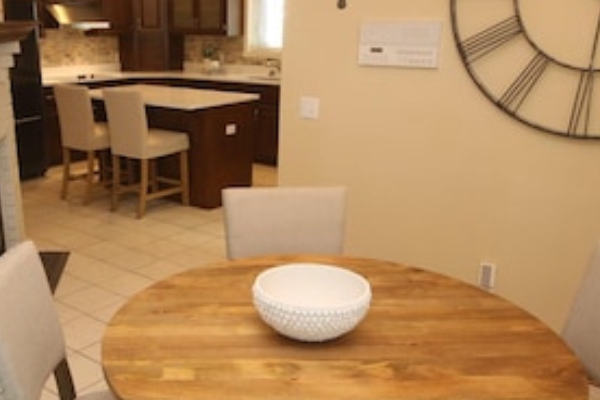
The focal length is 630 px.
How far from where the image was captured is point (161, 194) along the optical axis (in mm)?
4921

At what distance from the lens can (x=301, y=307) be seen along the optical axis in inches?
57.7

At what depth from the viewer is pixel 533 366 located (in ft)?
4.95

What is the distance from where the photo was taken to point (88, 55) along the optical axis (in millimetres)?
7211

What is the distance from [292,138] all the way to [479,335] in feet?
6.15

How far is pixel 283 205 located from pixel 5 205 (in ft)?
6.86

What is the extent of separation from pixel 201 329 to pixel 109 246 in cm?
285

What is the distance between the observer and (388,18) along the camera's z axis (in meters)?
2.94

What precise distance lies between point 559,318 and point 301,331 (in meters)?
1.77

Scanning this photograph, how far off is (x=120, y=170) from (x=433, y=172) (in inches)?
123

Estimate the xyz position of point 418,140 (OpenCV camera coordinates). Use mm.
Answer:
(509, -262, 2993)

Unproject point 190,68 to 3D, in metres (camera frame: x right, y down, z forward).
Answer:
(-1.36, -1.57, 7.58)

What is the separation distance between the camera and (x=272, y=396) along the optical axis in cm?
130

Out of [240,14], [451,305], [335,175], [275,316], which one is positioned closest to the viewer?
[275,316]

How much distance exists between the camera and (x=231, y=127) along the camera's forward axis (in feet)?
17.0

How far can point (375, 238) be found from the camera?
3.19m

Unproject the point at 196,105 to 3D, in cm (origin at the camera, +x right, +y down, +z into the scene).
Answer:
(-81, -71, 477)

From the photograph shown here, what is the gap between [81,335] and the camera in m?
2.95

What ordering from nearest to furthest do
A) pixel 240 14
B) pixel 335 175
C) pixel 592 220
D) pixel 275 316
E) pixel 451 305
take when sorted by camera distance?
pixel 275 316, pixel 451 305, pixel 592 220, pixel 335 175, pixel 240 14

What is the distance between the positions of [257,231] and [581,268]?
1364 millimetres

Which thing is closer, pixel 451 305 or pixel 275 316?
pixel 275 316

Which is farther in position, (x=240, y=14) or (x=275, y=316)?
(x=240, y=14)

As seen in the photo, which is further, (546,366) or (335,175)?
(335,175)
